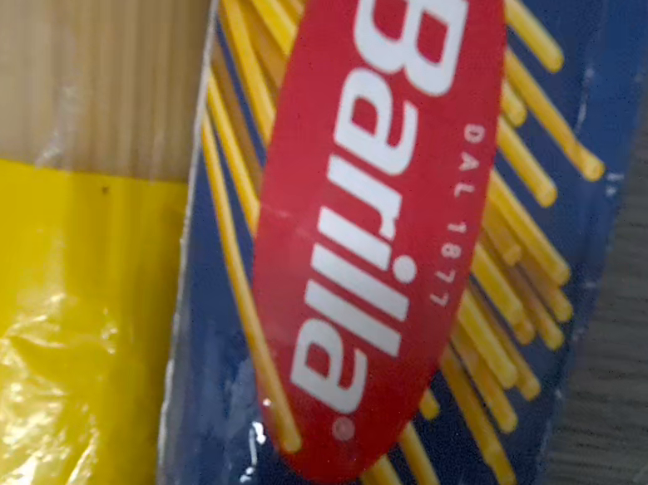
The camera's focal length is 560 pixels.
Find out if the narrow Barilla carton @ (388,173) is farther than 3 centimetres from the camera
yep
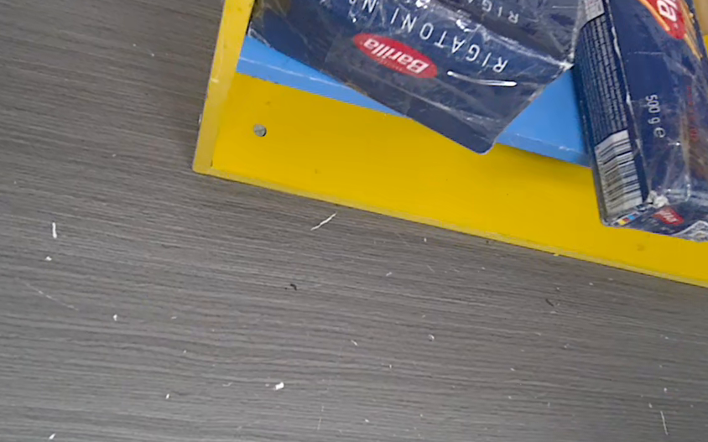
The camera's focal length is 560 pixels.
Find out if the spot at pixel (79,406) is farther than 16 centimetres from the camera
yep
